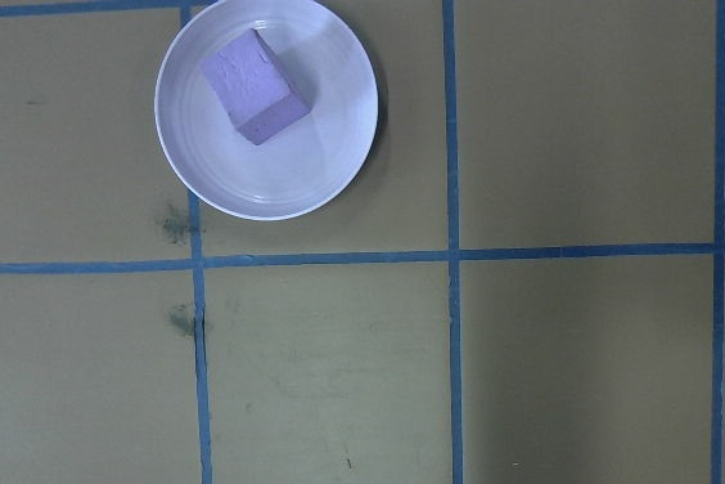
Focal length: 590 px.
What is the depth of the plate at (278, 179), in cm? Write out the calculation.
Physical size ≈ 19.8 cm
Edge pixels: (154, 110), (377, 110)
Size in the image = 377 - 154 = 223 px
Distance from the camera = focal length × physical size / size in the image = 590 × 19.8 / 223 = 52.4 cm
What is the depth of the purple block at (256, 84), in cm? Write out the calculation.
Physical size ≈ 5.8 cm
Edge pixels: (223, 106), (283, 68)
Size in the image = √((283 - 223)² + (106 - 68)²) = 71 px
Distance from the camera = focal length × physical size / size in the image = 590 × 5.8 / 71 = 48.2 cm
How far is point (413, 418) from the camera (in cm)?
56.2
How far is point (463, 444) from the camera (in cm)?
56.1
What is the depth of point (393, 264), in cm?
55.3
